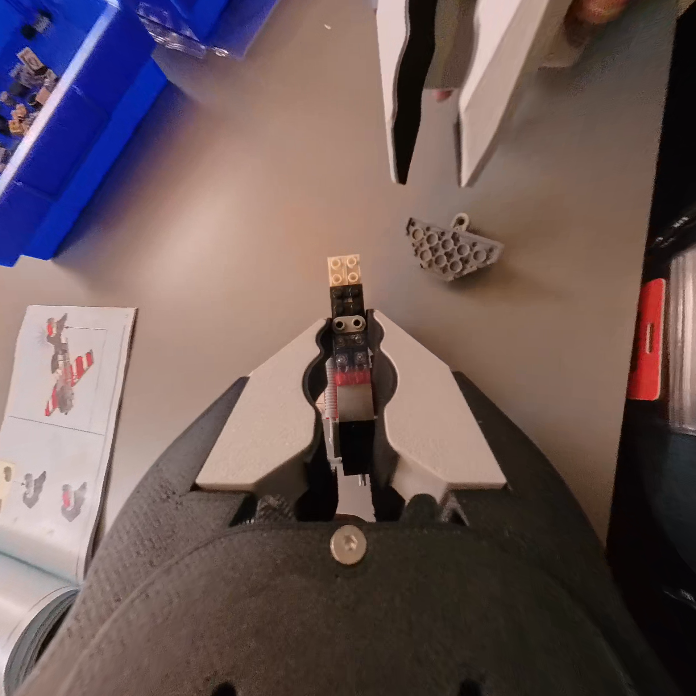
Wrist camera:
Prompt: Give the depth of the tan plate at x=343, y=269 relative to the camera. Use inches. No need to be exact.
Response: 6 in

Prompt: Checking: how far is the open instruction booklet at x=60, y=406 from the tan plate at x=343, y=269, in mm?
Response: 256 mm

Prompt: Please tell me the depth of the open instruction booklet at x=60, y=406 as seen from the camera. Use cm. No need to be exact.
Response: 23 cm

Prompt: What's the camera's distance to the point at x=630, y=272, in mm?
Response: 135 mm

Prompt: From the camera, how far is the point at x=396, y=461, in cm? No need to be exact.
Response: 7 cm

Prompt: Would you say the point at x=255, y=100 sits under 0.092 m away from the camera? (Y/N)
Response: N

